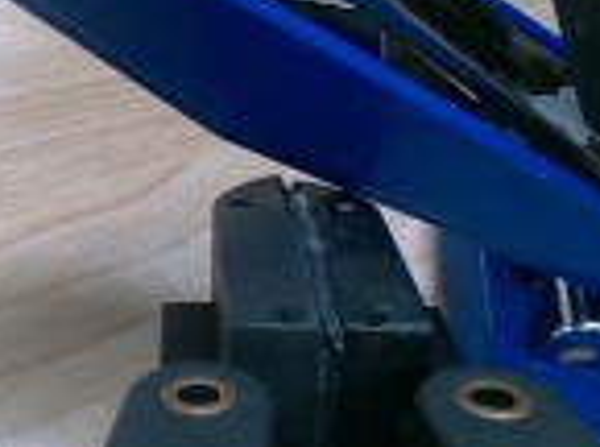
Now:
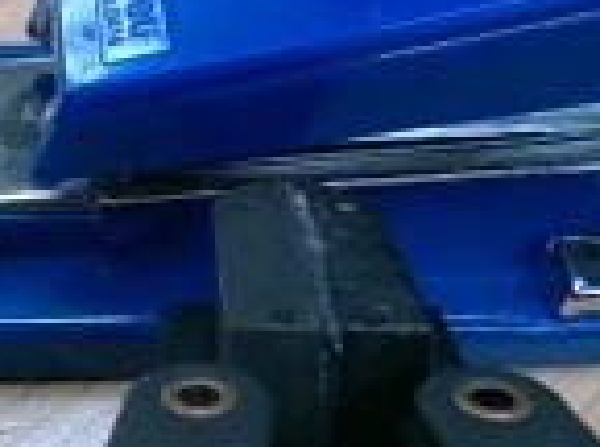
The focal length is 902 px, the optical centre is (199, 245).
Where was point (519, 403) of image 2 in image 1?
on the gripper
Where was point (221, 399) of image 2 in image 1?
on the gripper
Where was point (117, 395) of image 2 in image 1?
out of view
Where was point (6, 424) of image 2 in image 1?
out of view
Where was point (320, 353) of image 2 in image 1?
on the gripper
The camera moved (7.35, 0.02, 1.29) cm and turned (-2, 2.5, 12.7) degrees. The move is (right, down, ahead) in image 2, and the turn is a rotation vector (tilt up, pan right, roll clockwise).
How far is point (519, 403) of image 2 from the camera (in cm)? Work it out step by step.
Same point in image 1: it moves with the camera, so can't triangulate
Estimated depth ≈ 5.5 cm
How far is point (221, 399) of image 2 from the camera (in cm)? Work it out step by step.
Same point in image 1: it moves with the camera, so can't triangulate
Estimated depth ≈ 5.8 cm
